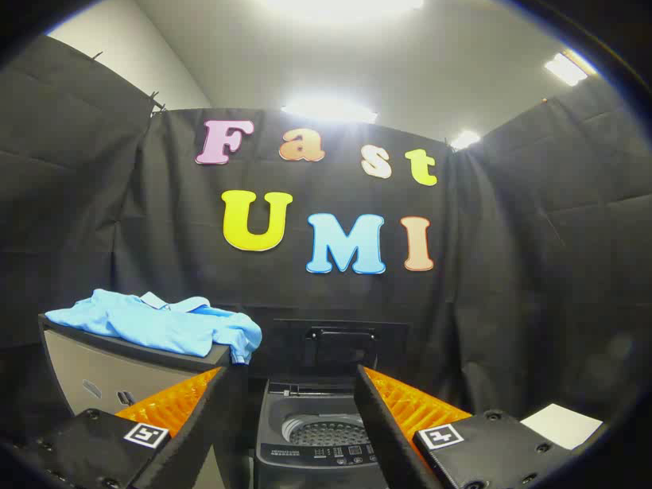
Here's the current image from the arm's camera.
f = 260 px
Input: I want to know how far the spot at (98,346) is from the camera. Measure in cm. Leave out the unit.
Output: 24.9
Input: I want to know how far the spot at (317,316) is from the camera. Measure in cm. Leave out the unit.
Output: 110.6
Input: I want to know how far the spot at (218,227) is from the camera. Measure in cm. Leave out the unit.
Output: 108.3
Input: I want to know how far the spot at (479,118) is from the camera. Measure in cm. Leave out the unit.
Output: 218.0
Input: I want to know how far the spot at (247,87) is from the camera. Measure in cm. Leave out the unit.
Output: 211.3
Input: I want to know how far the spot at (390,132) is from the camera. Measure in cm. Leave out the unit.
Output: 135.2
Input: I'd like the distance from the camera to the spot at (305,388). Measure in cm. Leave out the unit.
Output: 60.2
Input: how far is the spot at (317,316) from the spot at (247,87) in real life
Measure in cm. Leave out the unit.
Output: 260.7
